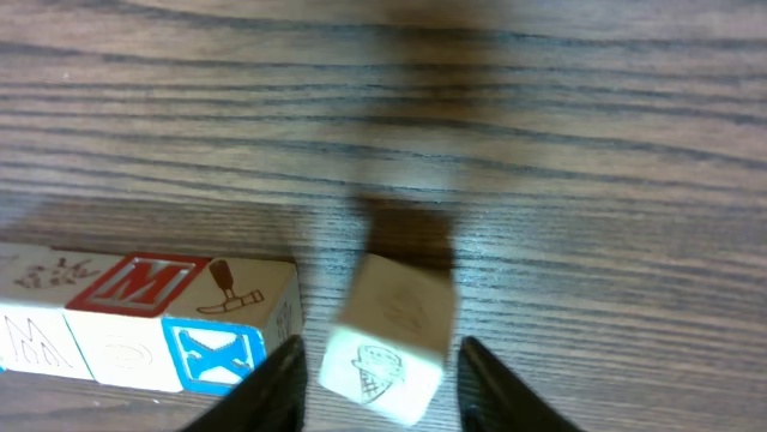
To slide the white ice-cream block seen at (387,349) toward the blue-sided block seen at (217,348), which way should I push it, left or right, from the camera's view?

left

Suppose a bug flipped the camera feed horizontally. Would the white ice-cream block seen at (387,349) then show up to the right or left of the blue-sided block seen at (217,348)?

left

